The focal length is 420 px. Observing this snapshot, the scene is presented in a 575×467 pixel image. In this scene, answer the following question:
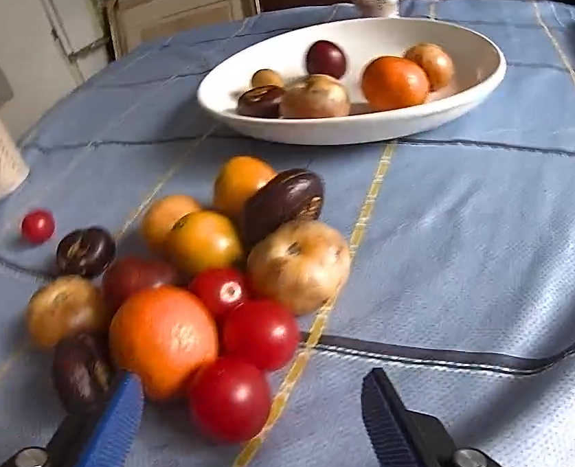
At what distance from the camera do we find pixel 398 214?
22.7cm

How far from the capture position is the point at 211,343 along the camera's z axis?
0.15 meters

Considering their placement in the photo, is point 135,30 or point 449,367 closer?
point 449,367

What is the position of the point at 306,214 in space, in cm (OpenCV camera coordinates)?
(0.9, -0.9, 20.7)

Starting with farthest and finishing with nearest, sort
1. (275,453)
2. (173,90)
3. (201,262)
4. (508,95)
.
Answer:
(173,90) > (508,95) > (201,262) > (275,453)

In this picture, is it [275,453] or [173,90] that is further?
[173,90]

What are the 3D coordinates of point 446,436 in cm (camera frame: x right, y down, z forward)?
(3.6, 4.3, 8.0)

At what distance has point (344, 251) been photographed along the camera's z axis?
0.18 m

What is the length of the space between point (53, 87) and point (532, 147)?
5.297ft

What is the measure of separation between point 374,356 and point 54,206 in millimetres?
304

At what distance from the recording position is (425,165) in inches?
10.02

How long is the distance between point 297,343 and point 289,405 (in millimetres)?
25

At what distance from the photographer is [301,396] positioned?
0.517ft

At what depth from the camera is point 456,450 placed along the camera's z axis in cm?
7.4

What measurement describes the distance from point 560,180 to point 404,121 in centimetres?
10.4

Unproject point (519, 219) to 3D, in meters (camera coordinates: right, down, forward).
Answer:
(0.125, -0.010, 0.203)

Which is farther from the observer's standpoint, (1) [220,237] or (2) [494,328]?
(1) [220,237]

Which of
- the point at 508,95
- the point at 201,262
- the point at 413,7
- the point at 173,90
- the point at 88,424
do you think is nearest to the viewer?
the point at 88,424

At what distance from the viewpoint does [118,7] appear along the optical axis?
143.9 centimetres

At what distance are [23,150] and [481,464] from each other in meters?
0.58

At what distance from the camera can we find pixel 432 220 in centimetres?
21.7

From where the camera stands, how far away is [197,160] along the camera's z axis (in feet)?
1.05

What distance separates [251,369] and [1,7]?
5.306 feet
